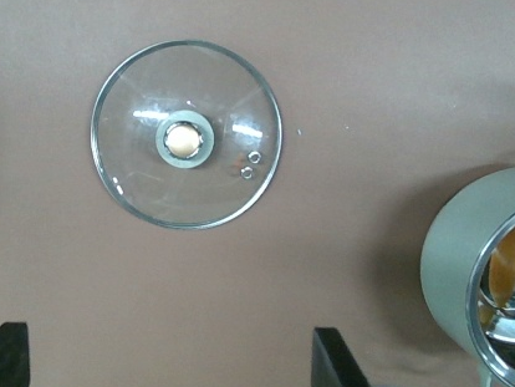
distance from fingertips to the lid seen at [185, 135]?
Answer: about 407 millimetres
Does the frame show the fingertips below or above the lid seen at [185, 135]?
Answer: below
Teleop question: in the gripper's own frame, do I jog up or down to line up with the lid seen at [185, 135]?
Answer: up
